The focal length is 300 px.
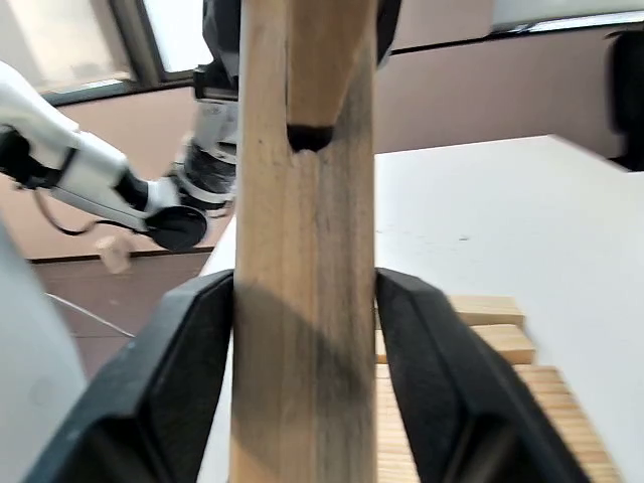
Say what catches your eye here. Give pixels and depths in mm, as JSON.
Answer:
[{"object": "dark notch", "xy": [309, 136], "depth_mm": 90}]

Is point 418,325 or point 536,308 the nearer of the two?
point 418,325

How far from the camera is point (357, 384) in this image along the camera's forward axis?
8.4 cm

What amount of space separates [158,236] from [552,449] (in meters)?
0.420

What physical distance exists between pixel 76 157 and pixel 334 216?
0.324 m

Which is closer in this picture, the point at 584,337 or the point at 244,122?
the point at 244,122

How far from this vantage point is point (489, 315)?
321mm

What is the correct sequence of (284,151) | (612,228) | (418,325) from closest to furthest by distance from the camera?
(418,325) < (284,151) < (612,228)

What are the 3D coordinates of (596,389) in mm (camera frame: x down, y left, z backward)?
(114, -245, -263)

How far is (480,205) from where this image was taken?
55.2 cm

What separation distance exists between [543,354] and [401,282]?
30.9 cm

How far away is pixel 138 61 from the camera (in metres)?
1.398

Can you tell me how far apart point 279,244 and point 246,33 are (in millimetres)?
69

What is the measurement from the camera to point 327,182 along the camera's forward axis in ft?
0.294

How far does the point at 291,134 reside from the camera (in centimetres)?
9.0

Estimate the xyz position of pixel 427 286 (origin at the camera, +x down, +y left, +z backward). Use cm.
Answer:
(0.7, -2.9, -7.8)

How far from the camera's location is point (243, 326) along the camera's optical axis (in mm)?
86

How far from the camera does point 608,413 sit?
0.809 feet
